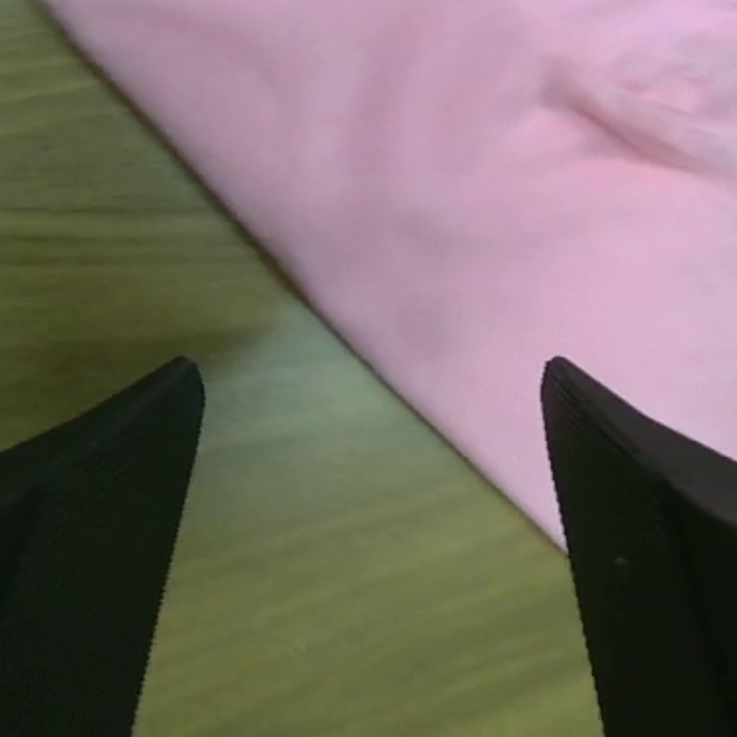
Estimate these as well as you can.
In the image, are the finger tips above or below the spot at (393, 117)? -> Below
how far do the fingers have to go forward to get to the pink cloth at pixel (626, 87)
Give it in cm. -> 9.0 cm
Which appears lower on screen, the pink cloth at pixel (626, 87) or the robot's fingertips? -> The robot's fingertips
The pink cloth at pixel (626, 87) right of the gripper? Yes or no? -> Yes
